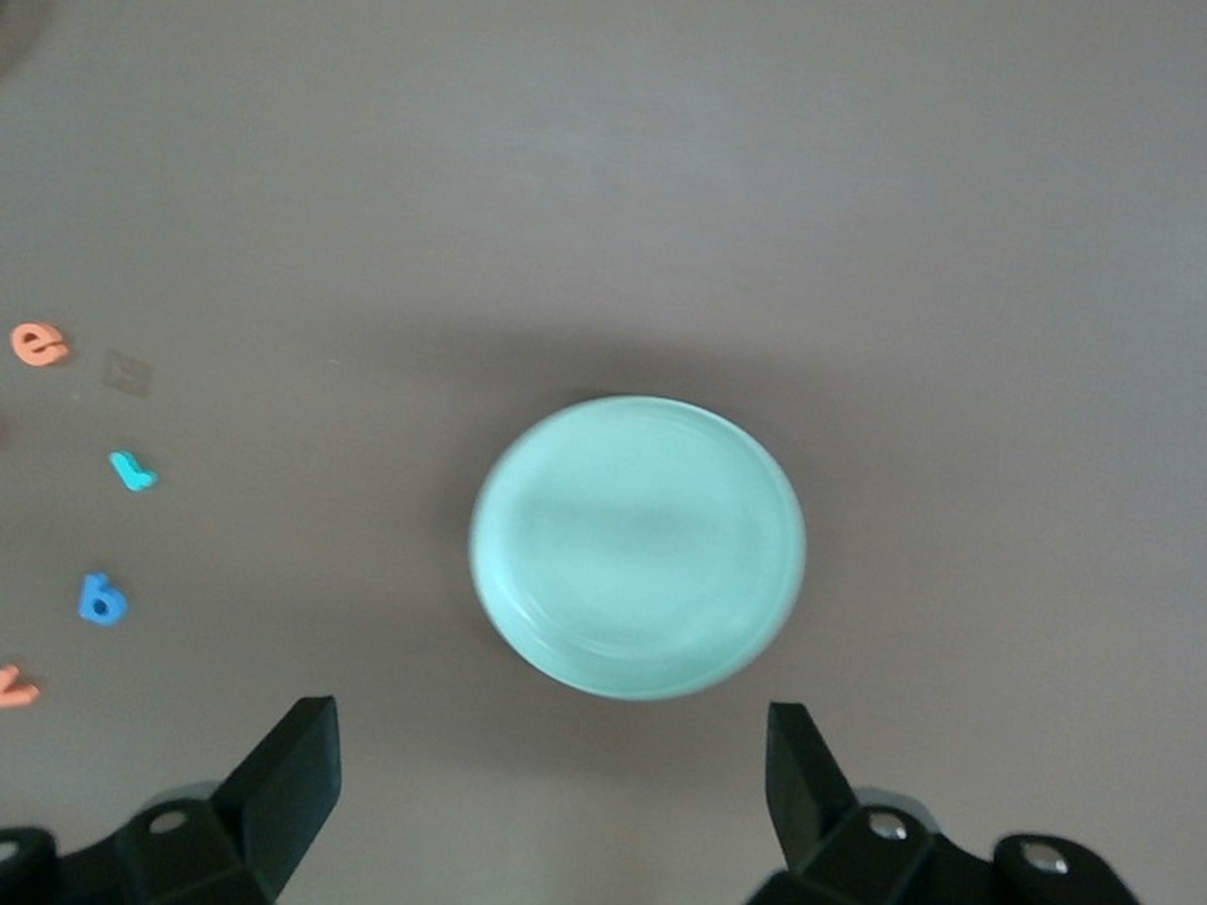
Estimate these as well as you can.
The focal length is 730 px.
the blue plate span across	201 mm.
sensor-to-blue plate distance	459 mm.
